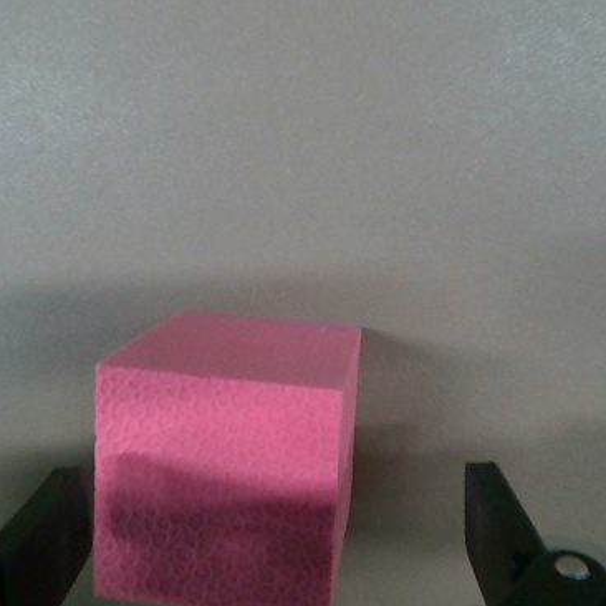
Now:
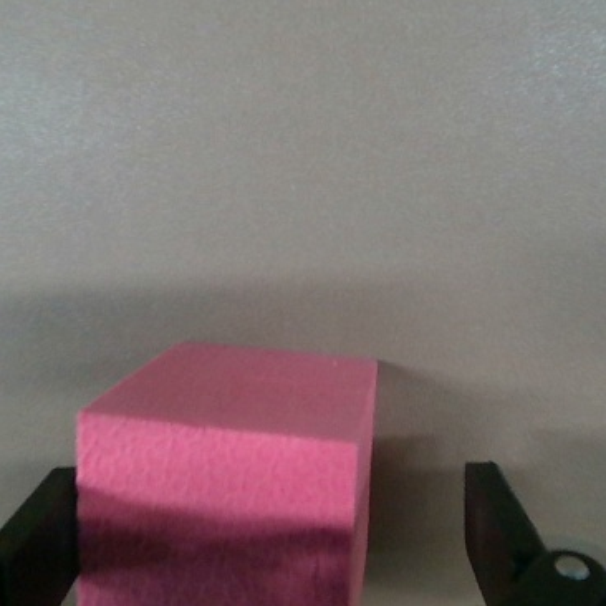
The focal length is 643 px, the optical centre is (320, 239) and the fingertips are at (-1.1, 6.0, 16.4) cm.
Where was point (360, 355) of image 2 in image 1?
[347, 323]
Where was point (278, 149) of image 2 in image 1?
[275, 136]
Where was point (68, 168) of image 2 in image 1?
[81, 152]
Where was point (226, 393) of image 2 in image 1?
[226, 351]
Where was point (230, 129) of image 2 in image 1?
[231, 117]
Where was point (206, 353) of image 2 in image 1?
[207, 320]
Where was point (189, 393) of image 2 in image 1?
[193, 351]
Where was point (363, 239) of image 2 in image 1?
[352, 218]
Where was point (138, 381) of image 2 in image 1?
[147, 341]
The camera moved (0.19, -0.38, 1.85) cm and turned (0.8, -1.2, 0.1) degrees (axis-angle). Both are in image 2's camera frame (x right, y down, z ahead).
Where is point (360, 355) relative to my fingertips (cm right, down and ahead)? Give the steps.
Same point in image 1: (347, 323)
Lens distortion: small
Corrected for the turn = (347, 323) rotated by (-0.8, 1.2, -0.1) degrees = (361, 332)
Disparity in y = 332 - 355 = -23 px
Pixels from centre = 332 - 239 = 93 px
Depth = (focal length · move down - pixels from centre · move ahead) / disparity = (643 · (-0.38) - 93 · 1.85) / (-23) = (-244.34 - 172.05) / (-23) = -416.39 / (-23) = 18.1 cm
Right of the camera = (x - centre x) · depth / focal length = (360 - 320) · 18.1 / 643 = 1.1 cm
Down from the camera = (y - centre y) · depth / focal length = (355 - 239) · 18.1 / 643 = 3.3 cm
Offset = (right, down, depth) - fingertips = (1.1, 3.3, 18.1) - (-1.1, 6.0, 16.4) = (2.2, -2.7, 1.7) cm
If I closed now, would that point be between the fingertips? no
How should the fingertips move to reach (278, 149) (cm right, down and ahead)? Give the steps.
Same point in image 1: (275, 136)
Lens distortion: small
Corrected for the turn = (275, 136) rotated by (-0.8, 1.2, -0.1) degrees = (288, 145)
Disparity in x = 288 - 278 = 10 px
Pixels from centre = 288 - 320 = -32 px
Depth = (focal length · move right - pixels from centre · move ahead) / disparity = (643 · 0.19 - (-32) · 1.85) / 10 = (122.17 - (-59.2)) / 10 = 181.37 / 10 = 18.1 cm
Right of the camera = (x - centre x) · depth / focal length = (278 - 320) · 18.1 / 643 = -1.2 cm
Down from the camera = (y - centre y) · depth / focal length = (149 - 239) · 18.1 / 643 = -2.5 cm
Offset = (right, down, depth) - fingertips = (-1.2, -2.5, 18.1) - (-1.1, 6.0, 16.4) = (-0.1, -8.5, 1.7) cm
If I closed now, would that point be between the fingertips? no
